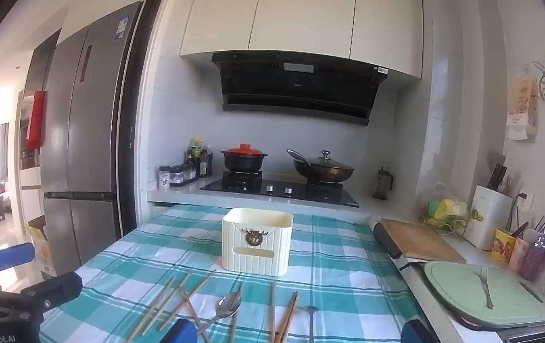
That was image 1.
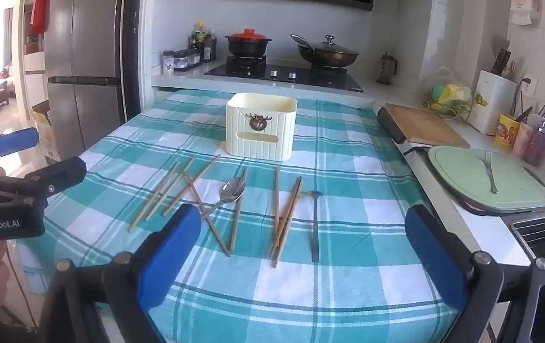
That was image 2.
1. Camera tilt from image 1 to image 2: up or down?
down
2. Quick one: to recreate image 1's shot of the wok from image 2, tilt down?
no
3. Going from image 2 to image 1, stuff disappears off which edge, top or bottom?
bottom
